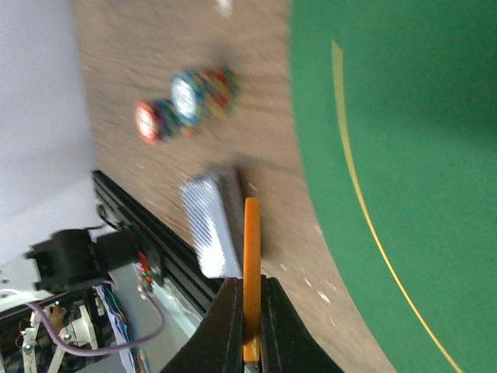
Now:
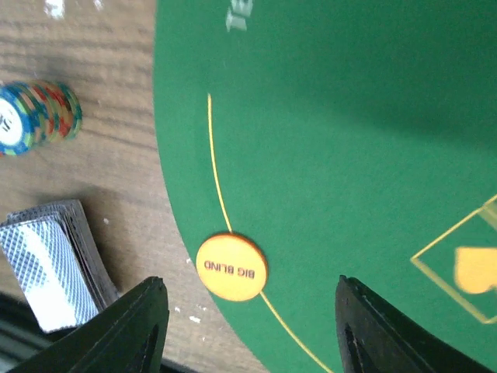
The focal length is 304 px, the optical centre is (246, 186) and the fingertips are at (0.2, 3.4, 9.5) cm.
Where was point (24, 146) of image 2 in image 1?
[197, 119]
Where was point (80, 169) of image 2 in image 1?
[236, 140]
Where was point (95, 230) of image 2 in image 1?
[246, 196]
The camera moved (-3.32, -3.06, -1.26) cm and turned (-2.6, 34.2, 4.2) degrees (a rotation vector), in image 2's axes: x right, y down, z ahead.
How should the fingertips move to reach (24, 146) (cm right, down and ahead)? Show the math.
Match in image 1: (197, 119)
Lens distortion: small
Without the rotation = (197, 119) rotated by (2.6, -34.2, -4.2) degrees = (-52, 90)
Shift in x = -52 - 24 = -76 px
Pixels from centre = -52 - 246 = -298 px
Depth = (focal length * move right - pixels from centre * move ahead) / shift = (304 * (-3.32) - (-298) * (-1.26)) / (-76) = (-1009.28 - 375.48) / (-76) = -1384.76 / (-76) = 18.2 cm
Right of the camera ≈ -13.5 cm
Down from the camera ≈ -2.4 cm
Offset = (right, down, depth) - fingertips = (-13.5, -2.4, 18.2) - (0.2, 3.4, 9.5) = (-13.7, -5.8, 8.7) cm
If I closed now, would that point be between the fingertips? no
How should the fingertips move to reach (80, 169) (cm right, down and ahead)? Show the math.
Match in image 1: (236, 140)
Lens distortion: small
Without the rotation = (236, 140) rotated by (2.6, -34.2, -4.2) degrees = (18, 121)
Shift in x = 18 - 80 = -62 px
Pixels from centre = 18 - 246 = -228 px
Depth = (focal length * move right - pixels from centre * move ahead) / shift = (304 * (-3.32) - (-228) * (-1.26)) / (-62) = (-1009.28 - 287.28) / (-62) = -1296.56 / (-62) = 20.9 cm
Right of the camera = (x - centre x) * depth / focal length = (80 - 246) * 20.9 / 304 = -11.4 cm
Down from the camera = (y - centre y) * depth / focal length = (169 - 186) * 20.9 / 304 = -1.2 cm
Offset = (right, down, depth) - fingertips = (-11.4, -1.2, 20.9) - (0.2, 3.4, 9.5) = (-11.6, -4.6, 11.4) cm
If I closed now, would that point be between the fingertips? no
